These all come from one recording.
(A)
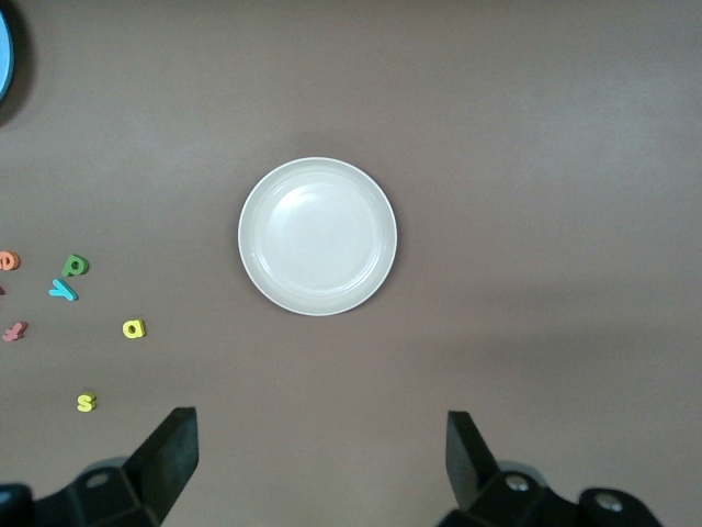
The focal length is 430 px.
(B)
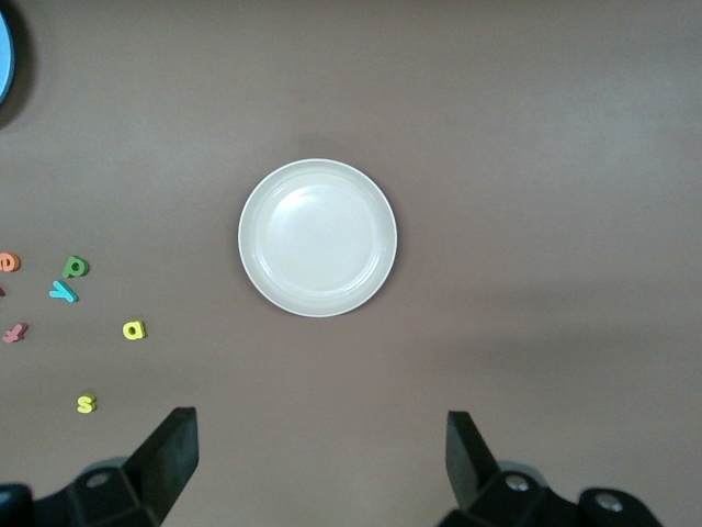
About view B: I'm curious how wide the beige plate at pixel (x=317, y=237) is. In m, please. I'd put it at 0.201 m.
